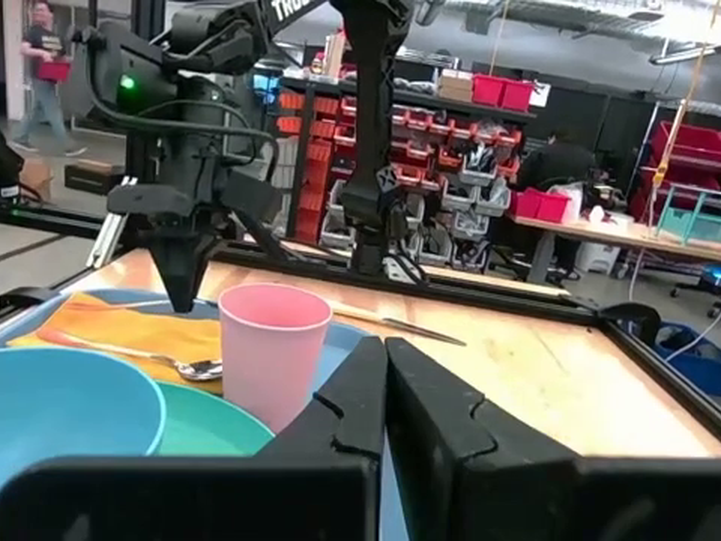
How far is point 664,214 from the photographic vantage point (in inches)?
96.21

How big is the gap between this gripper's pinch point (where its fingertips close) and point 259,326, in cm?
22.5

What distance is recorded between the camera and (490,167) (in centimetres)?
225.8

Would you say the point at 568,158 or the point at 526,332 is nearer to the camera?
the point at 526,332

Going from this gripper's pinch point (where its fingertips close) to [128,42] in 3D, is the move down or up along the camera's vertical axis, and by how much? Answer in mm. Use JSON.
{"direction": "up", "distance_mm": 194}

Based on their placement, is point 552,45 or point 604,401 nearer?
point 604,401

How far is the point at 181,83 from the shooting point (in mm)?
404

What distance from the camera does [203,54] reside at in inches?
15.47

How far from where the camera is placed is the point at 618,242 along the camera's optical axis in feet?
7.453

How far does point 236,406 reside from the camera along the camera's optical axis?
1.156ft

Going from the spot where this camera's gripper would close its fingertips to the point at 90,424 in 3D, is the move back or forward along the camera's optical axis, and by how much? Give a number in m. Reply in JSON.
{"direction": "forward", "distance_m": 0.176}

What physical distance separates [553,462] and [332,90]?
8.649ft

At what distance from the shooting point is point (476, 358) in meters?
0.587

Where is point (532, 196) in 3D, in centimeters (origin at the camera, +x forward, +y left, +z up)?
(231.3, -79.9, 34.8)

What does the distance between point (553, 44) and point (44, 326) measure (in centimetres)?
503.9

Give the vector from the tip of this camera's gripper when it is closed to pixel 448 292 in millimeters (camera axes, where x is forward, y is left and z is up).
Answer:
(658, -132, -15)

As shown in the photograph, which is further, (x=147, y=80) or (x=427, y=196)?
(x=427, y=196)

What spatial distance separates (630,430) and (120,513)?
551 millimetres

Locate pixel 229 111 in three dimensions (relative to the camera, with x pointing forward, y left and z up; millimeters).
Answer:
(421, 116, 140)

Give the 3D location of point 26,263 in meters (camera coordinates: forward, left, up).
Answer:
(2.806, 2.030, 0.042)

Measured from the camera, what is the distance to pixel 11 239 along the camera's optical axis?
311.8 cm

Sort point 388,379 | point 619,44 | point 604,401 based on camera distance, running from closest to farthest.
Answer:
1. point 388,379
2. point 604,401
3. point 619,44

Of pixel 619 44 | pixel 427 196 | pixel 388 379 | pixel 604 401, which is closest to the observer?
pixel 388 379

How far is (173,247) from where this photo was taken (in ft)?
1.353

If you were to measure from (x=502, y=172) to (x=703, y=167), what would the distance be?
2.305m

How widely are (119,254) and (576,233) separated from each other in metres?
2.070

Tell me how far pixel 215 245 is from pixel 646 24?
5152 millimetres
